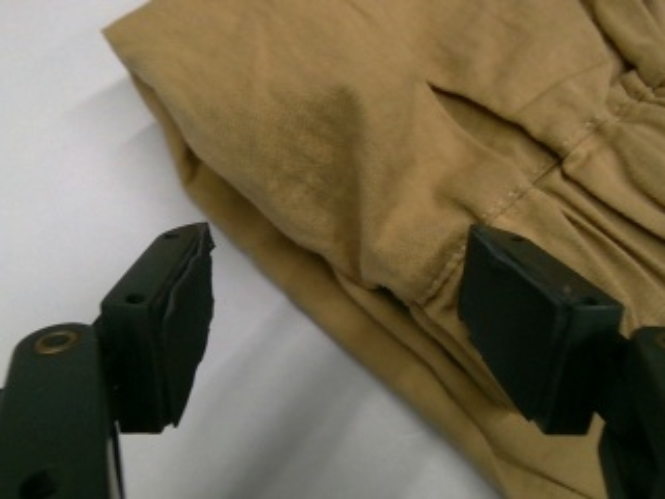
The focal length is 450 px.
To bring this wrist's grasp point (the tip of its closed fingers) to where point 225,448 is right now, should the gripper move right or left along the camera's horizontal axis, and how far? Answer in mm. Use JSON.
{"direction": "left", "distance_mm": 32}

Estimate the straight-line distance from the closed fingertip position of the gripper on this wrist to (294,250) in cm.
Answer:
3.1

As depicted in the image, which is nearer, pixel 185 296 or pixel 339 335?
pixel 185 296

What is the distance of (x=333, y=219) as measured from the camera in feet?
0.399

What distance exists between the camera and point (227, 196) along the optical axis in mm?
142

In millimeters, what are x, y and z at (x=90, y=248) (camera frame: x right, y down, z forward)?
(-74, 0, 134)

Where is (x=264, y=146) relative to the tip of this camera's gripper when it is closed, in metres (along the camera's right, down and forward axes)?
(-0.021, -0.030, 0.008)

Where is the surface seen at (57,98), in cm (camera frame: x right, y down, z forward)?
(-9.8, -5.4, 15.4)

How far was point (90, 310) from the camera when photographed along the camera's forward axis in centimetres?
12.6

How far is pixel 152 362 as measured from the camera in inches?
2.57

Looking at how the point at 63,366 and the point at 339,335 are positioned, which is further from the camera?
the point at 339,335

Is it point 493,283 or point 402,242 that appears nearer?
point 493,283

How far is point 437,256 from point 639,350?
0.162ft

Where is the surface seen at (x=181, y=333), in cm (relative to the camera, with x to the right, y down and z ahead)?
(-2.6, 1.4, 7.5)

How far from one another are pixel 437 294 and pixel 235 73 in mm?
77

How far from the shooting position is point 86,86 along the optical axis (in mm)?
158

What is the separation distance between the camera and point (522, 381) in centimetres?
7.8

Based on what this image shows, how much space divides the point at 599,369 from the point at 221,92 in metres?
0.101

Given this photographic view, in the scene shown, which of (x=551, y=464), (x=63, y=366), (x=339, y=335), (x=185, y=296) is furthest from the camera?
(x=339, y=335)

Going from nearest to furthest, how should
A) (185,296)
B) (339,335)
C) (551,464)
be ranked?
1. (185,296)
2. (551,464)
3. (339,335)

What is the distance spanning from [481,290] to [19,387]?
7.8cm

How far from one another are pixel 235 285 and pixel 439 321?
62mm

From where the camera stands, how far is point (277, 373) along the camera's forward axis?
0.128 m

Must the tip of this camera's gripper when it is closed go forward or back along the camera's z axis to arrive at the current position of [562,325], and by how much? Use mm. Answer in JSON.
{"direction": "back", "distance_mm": 42}

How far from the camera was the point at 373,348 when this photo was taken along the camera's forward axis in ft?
0.431

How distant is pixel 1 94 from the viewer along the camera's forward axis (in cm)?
15.1

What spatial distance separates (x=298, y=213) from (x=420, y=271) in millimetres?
35
